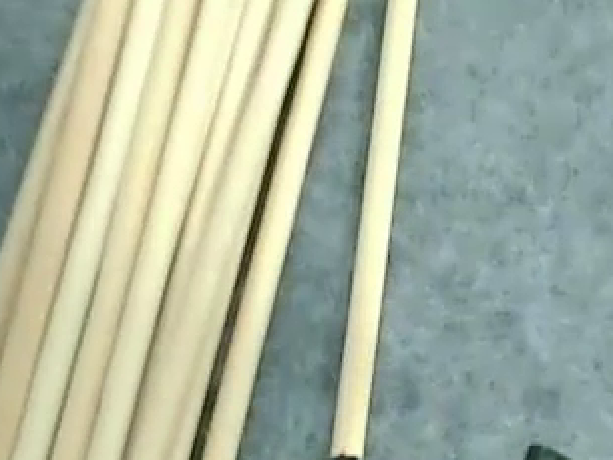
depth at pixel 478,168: 0.174 m
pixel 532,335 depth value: 0.166 m
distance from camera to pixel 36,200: 0.167 m
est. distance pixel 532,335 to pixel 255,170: 0.060 m
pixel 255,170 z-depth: 0.167 m
